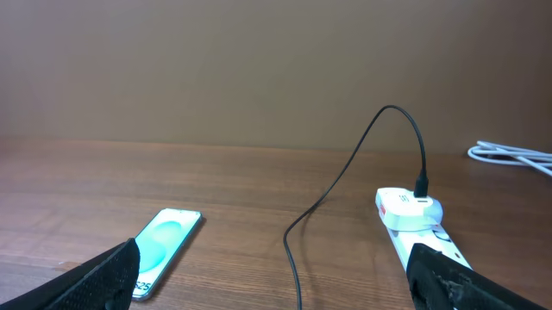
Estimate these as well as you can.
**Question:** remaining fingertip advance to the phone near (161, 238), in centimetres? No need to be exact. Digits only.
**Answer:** 22

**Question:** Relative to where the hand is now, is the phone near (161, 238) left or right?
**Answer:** left

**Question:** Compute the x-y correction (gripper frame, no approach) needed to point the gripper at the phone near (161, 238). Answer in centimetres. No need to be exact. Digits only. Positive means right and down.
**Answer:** -15, 18

